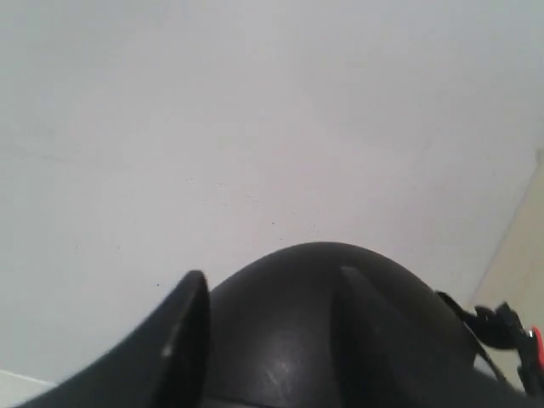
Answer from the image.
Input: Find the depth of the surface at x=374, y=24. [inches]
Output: 19.7 in
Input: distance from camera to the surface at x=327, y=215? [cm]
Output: 60.4 cm
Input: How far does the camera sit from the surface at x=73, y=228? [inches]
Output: 23.6 in
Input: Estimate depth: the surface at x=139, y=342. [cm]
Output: 7.9 cm
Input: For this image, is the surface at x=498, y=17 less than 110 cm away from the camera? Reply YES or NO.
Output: YES
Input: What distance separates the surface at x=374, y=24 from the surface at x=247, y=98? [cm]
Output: 17.5 cm
